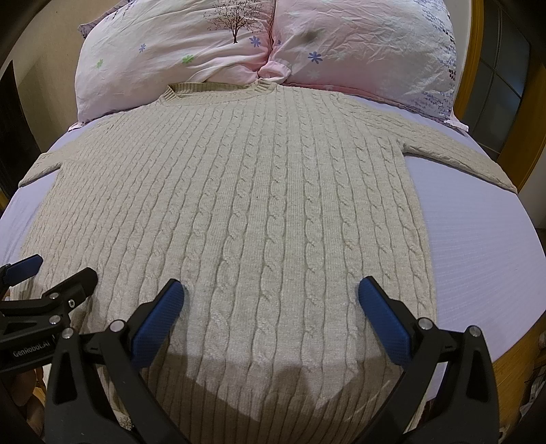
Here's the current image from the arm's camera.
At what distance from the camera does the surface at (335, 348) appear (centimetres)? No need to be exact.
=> 9 centimetres.
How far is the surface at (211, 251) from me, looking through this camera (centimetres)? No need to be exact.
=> 12 centimetres.
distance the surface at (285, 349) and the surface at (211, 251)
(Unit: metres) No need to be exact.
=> 0.07 metres.
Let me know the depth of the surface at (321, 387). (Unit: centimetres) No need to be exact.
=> 8 centimetres.
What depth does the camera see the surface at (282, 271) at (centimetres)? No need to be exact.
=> 11 centimetres.
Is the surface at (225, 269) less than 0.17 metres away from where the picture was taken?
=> Yep.
